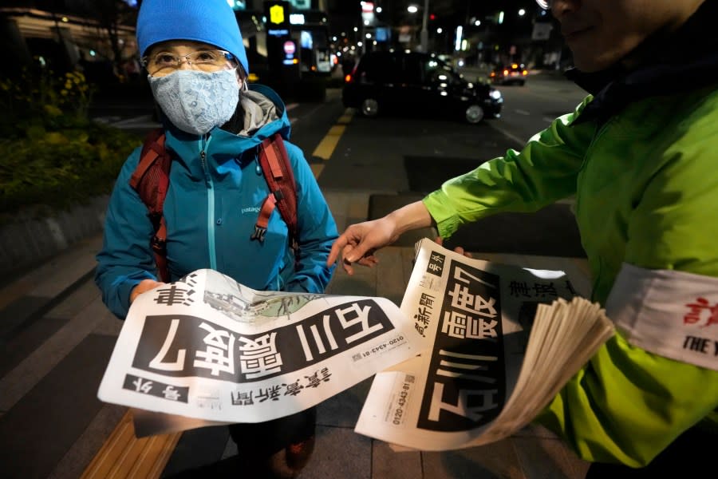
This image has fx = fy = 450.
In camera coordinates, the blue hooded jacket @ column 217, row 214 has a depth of 75.2 centimeters.
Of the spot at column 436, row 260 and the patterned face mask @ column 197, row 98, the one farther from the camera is the patterned face mask @ column 197, row 98.
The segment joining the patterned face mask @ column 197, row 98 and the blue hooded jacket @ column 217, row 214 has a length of 19.2 centimeters.
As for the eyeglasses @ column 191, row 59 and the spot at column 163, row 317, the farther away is the eyeglasses @ column 191, row 59.
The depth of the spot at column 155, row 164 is 73.7 centimeters.
